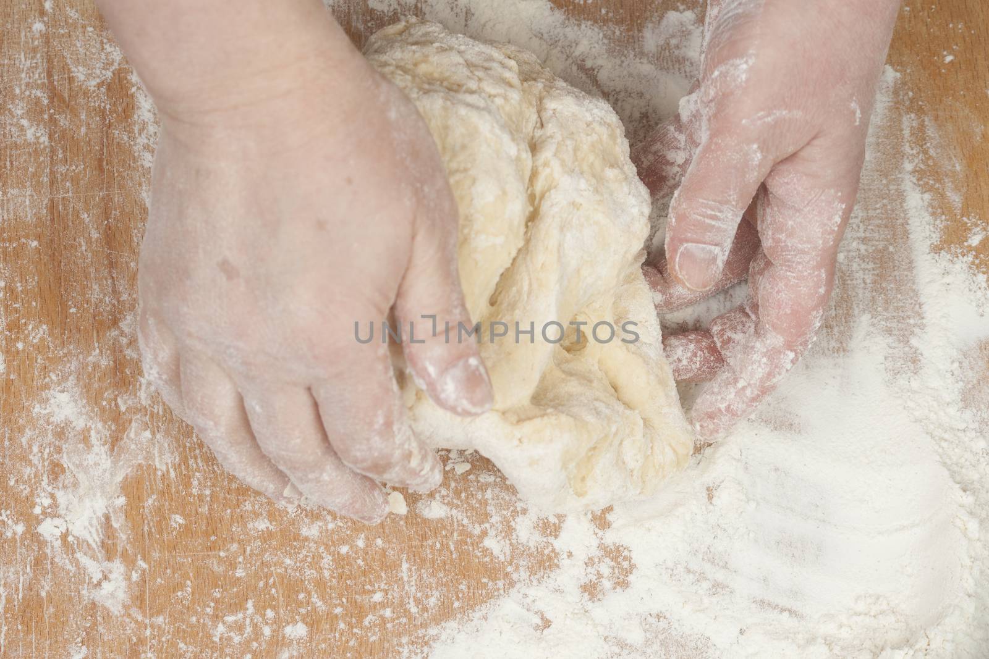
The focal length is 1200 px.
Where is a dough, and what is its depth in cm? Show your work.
Position in the image: (544, 273)
Endpoints: (481, 44), (611, 502)
Span in the image = sqrt((611 - 481)^2 + (502 - 44)^2) = 476 px
True span: about 17.5 cm
Distance from the camera = focal length * true span / span in the image = 1200 * 17.5 / 476 = 44.1 cm
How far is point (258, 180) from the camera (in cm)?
36.5
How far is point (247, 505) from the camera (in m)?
0.46
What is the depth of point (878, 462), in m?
0.49
